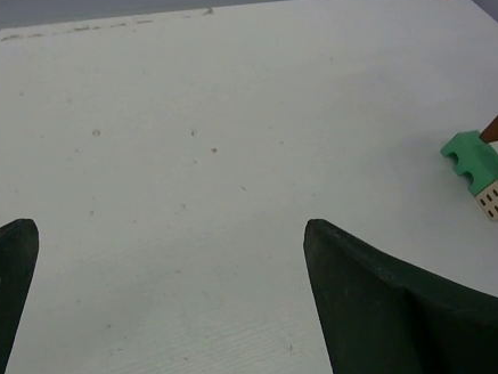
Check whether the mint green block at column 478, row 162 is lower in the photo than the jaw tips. No.
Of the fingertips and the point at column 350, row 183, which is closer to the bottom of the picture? The fingertips are nearer the bottom of the picture than the point at column 350, row 183.
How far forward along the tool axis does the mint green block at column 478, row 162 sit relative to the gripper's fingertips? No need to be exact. The mint green block at column 478, row 162 is 22 cm ahead.
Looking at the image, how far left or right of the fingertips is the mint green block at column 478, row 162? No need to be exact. Around 29 cm right.
